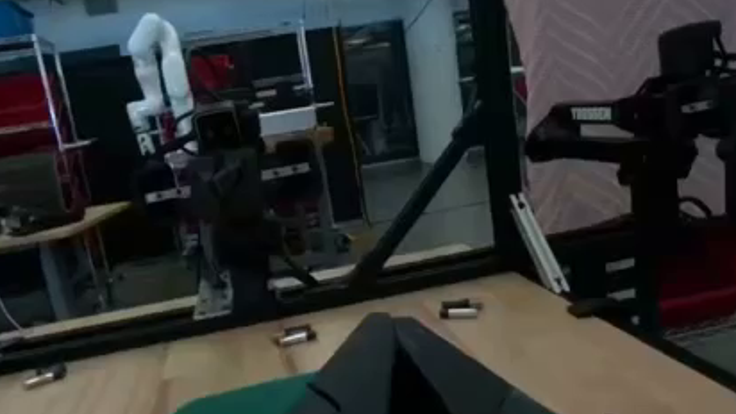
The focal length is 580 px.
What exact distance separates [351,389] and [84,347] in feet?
2.445

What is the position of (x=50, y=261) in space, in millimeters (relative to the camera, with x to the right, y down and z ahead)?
(-1491, 255, 2624)

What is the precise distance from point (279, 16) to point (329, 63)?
0.490 metres

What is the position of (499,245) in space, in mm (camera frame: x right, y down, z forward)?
(180, 54, 807)

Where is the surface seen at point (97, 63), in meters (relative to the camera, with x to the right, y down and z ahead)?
(-1.671, -0.886, 3.523)

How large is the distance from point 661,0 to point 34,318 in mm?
3041

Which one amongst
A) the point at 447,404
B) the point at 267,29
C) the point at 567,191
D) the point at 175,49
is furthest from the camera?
the point at 267,29

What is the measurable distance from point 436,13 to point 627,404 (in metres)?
4.430

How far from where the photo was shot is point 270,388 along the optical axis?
0.450 metres

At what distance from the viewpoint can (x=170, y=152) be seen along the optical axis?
0.604m

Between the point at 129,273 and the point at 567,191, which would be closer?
the point at 567,191

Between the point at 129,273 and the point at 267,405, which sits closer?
the point at 267,405

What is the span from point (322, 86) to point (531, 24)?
11.007 feet

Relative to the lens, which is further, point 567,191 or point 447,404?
point 567,191

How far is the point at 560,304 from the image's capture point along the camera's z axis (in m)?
0.670

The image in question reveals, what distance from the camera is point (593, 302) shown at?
0.646 m

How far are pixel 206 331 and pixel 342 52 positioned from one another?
153.88 inches

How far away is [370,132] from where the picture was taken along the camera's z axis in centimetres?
451.1

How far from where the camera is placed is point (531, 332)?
604 mm

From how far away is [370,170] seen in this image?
4.525 m

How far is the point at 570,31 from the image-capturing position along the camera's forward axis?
45.31 inches

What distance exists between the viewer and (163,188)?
0.587 metres

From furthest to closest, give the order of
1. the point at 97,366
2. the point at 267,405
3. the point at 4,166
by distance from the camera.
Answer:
the point at 4,166, the point at 97,366, the point at 267,405
